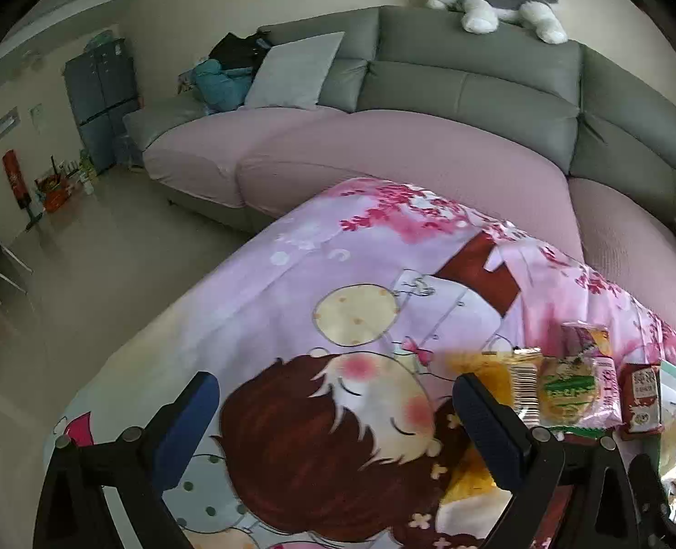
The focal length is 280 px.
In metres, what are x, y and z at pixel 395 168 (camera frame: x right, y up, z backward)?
(0.102, 0.190, -0.469)

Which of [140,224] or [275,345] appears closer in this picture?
[275,345]

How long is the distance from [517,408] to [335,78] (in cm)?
117.5

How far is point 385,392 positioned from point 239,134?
849mm

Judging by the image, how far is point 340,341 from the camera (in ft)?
0.674

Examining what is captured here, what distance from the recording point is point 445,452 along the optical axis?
0.151 m

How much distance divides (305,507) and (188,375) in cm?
13.2

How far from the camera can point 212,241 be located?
1.127 metres

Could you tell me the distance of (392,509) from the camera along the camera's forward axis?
12.5 centimetres

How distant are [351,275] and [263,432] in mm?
151

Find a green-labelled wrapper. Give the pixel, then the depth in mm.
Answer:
[564, 387], 144 mm

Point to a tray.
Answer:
(675, 376)

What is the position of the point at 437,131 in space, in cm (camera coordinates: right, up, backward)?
(25.3, 37.2, -62.6)

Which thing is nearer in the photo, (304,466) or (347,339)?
(304,466)

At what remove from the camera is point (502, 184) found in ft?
1.418

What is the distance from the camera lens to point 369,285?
24.2cm

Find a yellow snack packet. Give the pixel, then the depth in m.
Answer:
(495, 373), 0.144 m

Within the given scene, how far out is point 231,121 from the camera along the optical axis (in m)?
0.869

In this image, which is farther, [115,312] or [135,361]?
[115,312]

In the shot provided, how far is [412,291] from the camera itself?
23.2 cm

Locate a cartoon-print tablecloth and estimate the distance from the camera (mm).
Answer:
(335,301), 232 mm
